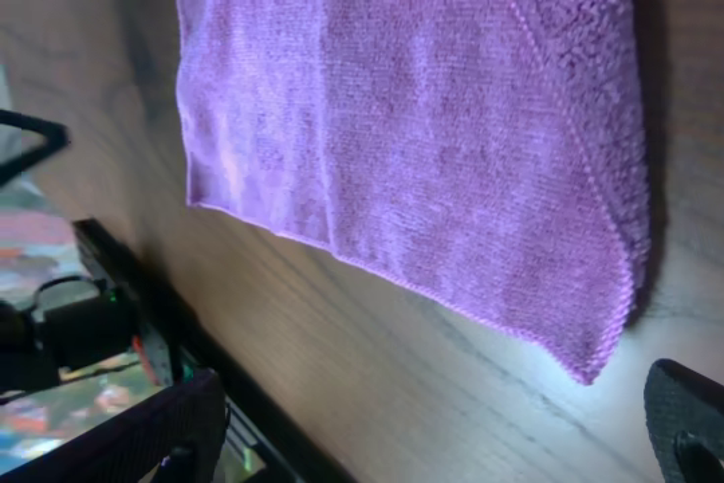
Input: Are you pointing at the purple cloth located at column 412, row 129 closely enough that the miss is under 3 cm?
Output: no
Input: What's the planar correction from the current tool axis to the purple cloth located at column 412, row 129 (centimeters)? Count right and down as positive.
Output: -0.5, -4.0
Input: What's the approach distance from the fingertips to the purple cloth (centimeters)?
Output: 9.7
